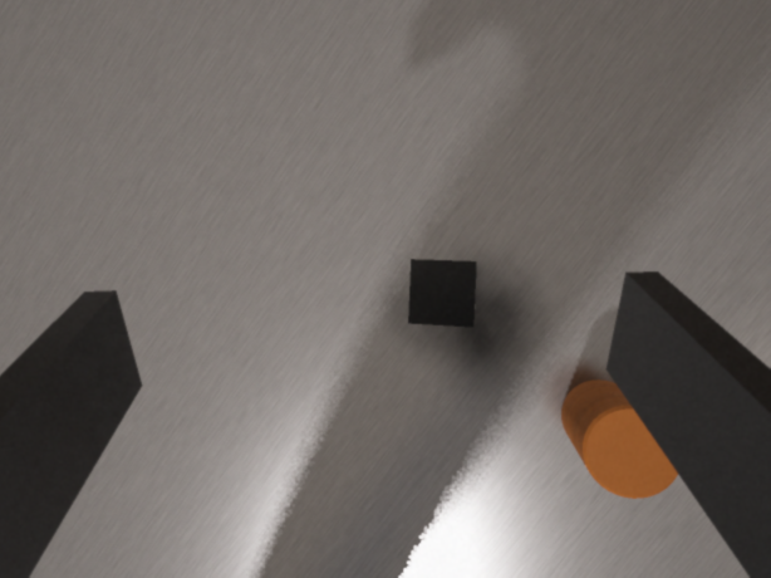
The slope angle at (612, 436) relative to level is 0 degrees.
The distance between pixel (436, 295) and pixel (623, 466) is 10.8 centimeters.
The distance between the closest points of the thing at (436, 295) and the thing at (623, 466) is 6.1 centimeters.
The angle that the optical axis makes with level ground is 80 degrees.
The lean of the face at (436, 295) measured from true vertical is 90 degrees.
